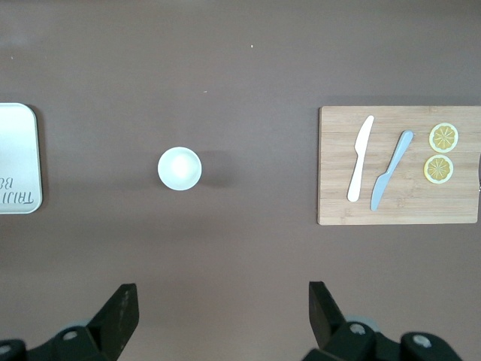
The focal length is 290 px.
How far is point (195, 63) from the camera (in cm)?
56.9
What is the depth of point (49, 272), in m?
0.606
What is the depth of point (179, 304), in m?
0.614
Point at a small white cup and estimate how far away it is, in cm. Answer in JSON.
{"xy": [179, 168], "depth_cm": 50.9}
